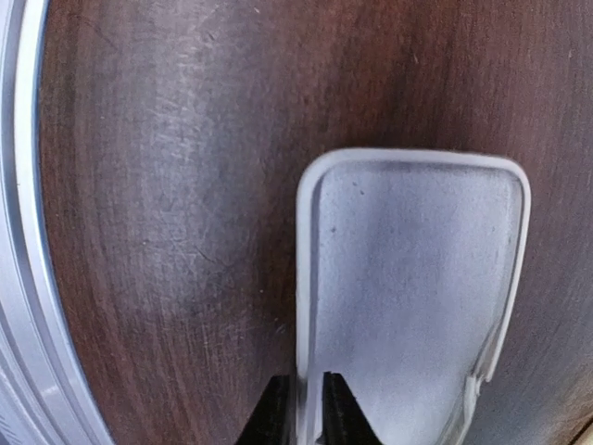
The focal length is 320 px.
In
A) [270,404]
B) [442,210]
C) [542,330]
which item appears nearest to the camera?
[270,404]

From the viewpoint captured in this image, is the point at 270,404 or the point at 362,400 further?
the point at 362,400

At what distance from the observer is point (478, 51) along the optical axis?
0.257ft

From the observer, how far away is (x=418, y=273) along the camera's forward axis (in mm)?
98

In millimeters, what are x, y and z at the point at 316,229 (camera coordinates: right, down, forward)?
(4, 3, 92)

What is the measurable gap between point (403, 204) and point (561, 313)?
12.1 cm

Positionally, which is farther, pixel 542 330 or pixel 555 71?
pixel 542 330

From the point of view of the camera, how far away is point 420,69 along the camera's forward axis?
8.0 centimetres

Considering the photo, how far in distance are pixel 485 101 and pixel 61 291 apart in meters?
0.167

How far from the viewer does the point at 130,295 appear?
0.098m

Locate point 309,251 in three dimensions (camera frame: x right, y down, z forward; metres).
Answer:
(0.003, 0.009, 0.092)

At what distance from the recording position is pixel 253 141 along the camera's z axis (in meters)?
0.085

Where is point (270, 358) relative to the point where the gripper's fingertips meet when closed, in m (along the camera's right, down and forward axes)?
(-0.013, -0.003, 0.018)

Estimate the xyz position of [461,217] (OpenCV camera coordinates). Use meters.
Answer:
(0.053, -0.001, 0.094)

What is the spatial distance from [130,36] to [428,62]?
8.8 cm

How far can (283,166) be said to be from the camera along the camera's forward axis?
0.088m

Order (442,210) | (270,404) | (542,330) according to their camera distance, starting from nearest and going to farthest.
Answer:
(270,404) → (442,210) → (542,330)

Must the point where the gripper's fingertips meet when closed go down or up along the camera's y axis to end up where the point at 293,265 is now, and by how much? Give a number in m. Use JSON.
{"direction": "up", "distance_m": 0.040}

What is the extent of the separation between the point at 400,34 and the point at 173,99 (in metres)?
0.067

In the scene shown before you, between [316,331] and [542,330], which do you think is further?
[542,330]

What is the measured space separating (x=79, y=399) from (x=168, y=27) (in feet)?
0.566

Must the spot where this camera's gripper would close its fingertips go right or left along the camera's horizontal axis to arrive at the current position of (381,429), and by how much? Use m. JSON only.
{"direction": "right", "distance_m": 0.035}

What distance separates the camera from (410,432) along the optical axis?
12.4 cm

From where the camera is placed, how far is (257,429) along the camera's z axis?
0.202ft

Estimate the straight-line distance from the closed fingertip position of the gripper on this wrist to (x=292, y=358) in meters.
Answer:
0.020

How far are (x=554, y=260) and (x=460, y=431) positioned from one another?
0.354ft

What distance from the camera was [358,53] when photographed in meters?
0.078
